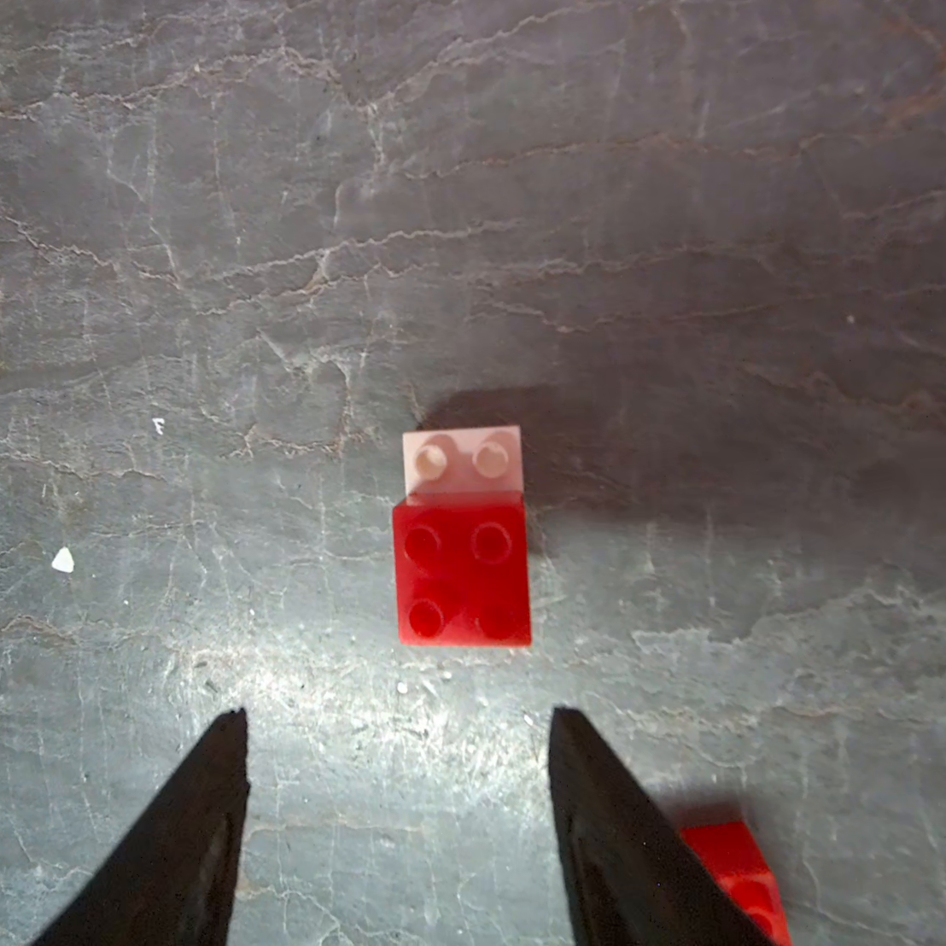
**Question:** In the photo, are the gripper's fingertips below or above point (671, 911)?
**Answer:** above

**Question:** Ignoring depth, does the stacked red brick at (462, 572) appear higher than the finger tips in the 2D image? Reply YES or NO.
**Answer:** YES

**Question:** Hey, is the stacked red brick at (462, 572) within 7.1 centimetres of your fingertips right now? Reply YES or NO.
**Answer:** YES

